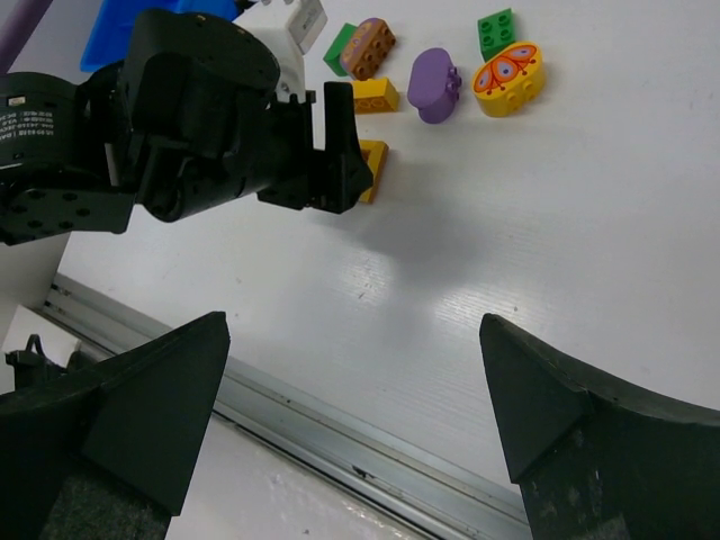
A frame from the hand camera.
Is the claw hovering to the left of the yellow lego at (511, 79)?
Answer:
Yes
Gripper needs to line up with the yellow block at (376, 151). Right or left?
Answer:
Right
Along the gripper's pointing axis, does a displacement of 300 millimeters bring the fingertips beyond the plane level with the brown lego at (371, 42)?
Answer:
No
